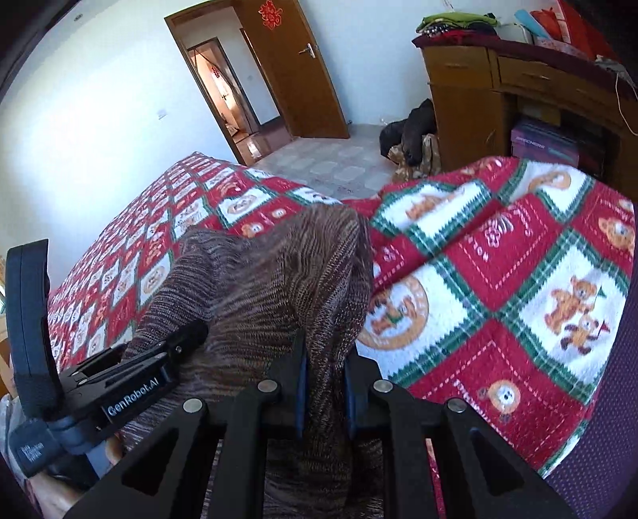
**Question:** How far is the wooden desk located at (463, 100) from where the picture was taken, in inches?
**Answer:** 25.7

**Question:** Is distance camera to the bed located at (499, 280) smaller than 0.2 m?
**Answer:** yep

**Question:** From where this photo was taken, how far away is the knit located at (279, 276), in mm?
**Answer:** 142

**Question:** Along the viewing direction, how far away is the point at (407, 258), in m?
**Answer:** 0.159

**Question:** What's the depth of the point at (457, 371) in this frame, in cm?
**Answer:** 11.5

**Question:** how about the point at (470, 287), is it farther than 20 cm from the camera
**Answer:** nope

